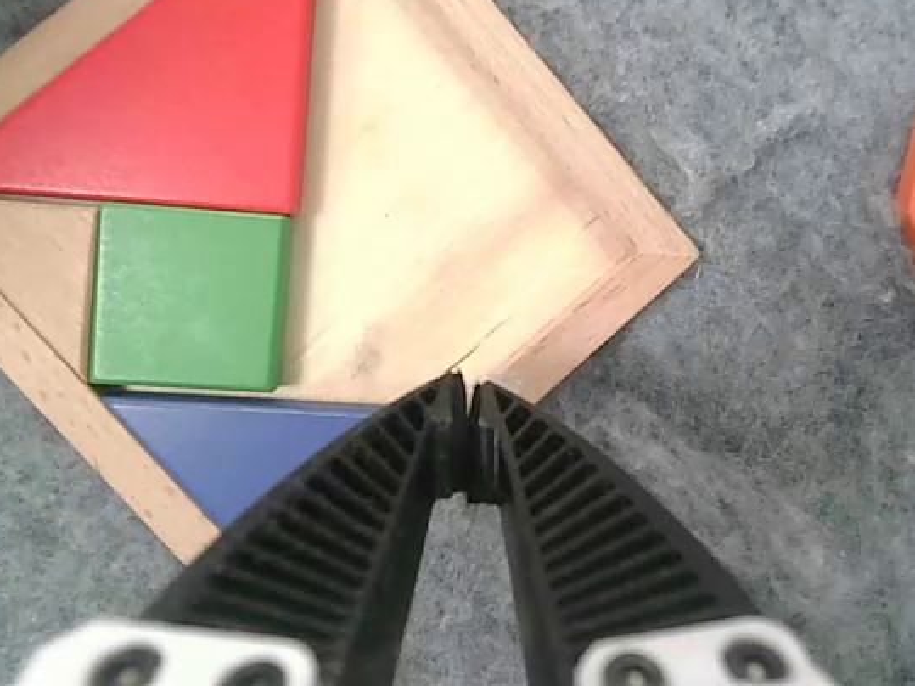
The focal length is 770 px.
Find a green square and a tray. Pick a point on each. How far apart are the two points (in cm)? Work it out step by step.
Green square: at (189, 296), depth ≈ 15.6 cm
Tray: at (542, 109), depth ≈ 16.9 cm
Difference across the image ≈ 8.3 cm
Depth difference = 16.9 − 15.6 = 1.3 cm
Distance = √(difference across the image² + depth difference²) = √(8.3² + 1.3²) = 8.4 cm
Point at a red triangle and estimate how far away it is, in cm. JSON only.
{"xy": [202, 92], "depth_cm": 15.8}
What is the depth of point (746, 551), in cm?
17.6
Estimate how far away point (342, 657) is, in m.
0.07
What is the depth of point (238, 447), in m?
0.16
